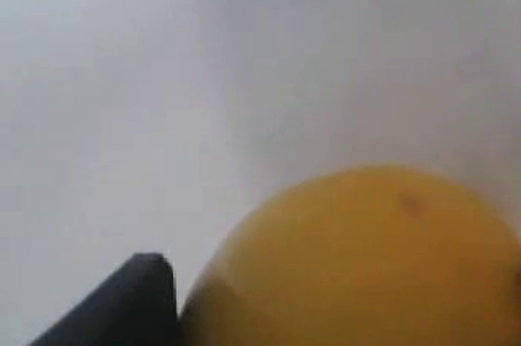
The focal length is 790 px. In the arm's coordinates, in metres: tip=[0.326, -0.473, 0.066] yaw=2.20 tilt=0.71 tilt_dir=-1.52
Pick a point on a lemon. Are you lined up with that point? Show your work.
Lemon: at (364, 343)
Where the gripper would land, going straight down: (364, 309)
Offset right in the picture ≈ 0.010 m
Offset up in the picture ≈ 0.000 m
Picture right, in the arm's axes = (cos(yaw), sin(yaw)) = (cos(2.20), sin(2.20)) = (-0.589, 0.808)
Picture up, in the arm's axes = (-sin(yaw), cos(yaw)) = (-0.808, -0.589)
Move = offset right · picture right + offset up · picture up = 0.010 · (-0.589, 0.808) + 0.000 · (-0.808, -0.589) = (-0.006, 0.008) m
Target = tip + move = (0.326, -0.473) + (-0.006, 0.008) = (0.320, -0.465) m
Length of the move = √((-0.006)² + 0.008²) = 0.010 m
Lined up (within 0.02 m)? 0.010 < 0.02, so yes
